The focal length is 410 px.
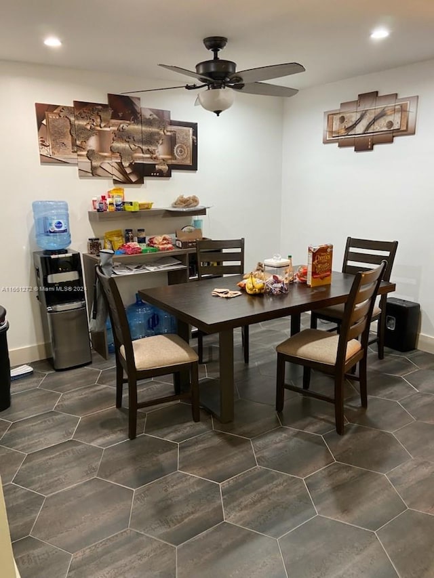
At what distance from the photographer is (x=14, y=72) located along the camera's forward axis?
3.21 metres

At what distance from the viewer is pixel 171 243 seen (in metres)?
4.04

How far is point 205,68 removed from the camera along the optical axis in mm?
2549

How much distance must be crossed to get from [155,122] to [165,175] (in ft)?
1.63

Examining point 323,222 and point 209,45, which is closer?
point 209,45

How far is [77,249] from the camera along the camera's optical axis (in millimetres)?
3730

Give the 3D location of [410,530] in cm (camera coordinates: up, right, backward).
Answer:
(-107, 85, -182)

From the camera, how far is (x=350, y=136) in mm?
4105

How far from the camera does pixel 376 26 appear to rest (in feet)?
8.56

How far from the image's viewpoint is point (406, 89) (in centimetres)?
358

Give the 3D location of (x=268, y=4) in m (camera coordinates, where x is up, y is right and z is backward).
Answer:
(1.55, 0.28, -2.25)

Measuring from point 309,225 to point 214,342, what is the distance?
1786 millimetres

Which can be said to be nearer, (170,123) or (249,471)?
(249,471)

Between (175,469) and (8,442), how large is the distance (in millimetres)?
1085

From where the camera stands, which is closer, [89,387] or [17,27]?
[17,27]

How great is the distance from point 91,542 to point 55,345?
1920 millimetres

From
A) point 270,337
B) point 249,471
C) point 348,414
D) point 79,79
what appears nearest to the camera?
point 249,471

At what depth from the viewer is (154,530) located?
6.05 feet

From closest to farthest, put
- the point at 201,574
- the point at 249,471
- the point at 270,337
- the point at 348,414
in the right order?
the point at 201,574, the point at 249,471, the point at 348,414, the point at 270,337

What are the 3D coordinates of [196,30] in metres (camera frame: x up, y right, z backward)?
(1.65, -0.13, -2.63)

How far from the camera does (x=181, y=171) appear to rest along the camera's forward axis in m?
4.16

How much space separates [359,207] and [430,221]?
0.74m

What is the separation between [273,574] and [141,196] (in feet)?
10.6
